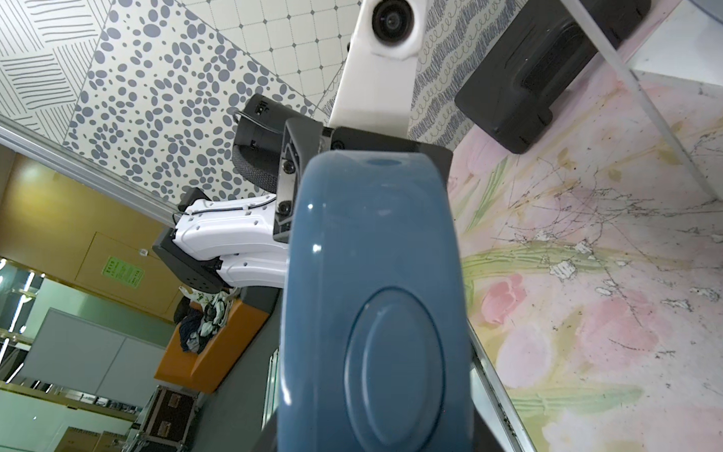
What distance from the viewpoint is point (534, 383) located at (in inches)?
13.32

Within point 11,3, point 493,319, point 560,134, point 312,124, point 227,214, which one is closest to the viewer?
point 312,124

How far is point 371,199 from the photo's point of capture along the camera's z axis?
0.286 ft

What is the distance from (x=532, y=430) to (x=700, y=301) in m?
0.174

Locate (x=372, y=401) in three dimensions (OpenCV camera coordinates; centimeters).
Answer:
(0.2, 3.4, 7.1)

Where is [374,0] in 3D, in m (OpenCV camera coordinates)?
(0.007, -0.106, 0.170)

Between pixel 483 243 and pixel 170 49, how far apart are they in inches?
22.84

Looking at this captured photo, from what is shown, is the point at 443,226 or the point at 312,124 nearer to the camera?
the point at 443,226

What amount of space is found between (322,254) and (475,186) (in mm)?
517

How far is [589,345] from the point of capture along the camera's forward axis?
31.2 cm

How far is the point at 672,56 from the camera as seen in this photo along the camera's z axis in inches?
7.43

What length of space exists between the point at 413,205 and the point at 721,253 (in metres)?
0.323

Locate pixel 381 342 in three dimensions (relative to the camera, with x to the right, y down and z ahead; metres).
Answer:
(0.005, 0.024, 0.074)

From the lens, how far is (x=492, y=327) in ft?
1.339

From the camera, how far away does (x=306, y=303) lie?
7.7 cm

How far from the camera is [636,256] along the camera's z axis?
30.9cm

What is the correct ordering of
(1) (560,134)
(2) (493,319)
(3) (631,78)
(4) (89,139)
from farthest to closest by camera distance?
(4) (89,139) > (1) (560,134) > (2) (493,319) > (3) (631,78)

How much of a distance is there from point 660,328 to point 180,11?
71.8 cm

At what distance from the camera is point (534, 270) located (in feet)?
1.291

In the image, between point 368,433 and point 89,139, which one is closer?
point 368,433

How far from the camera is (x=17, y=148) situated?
1.972 feet

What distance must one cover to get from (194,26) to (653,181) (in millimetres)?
660

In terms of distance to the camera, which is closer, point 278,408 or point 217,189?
point 278,408
